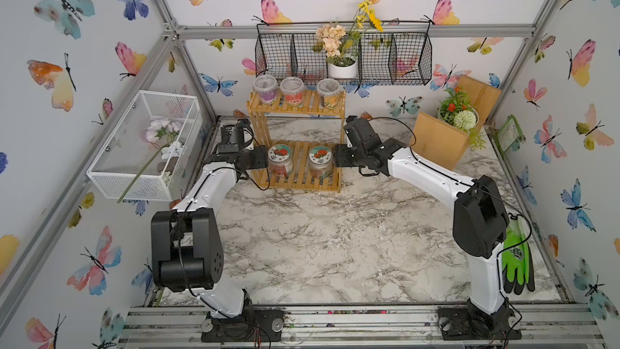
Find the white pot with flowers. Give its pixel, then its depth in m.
(339, 42), 0.837 m
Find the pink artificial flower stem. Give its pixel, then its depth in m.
(160, 132), 0.754 m
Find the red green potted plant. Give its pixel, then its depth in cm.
(456, 111), 93.8 cm
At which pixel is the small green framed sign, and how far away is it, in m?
(511, 131), 1.121 m
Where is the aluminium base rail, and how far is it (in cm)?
(553, 325), 76.4 cm
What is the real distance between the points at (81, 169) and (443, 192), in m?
0.723
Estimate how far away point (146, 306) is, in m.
0.830
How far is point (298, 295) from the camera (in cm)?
80.8
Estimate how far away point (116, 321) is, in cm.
72.8
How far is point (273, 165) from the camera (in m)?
0.984
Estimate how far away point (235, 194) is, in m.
1.007
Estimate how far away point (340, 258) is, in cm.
86.7
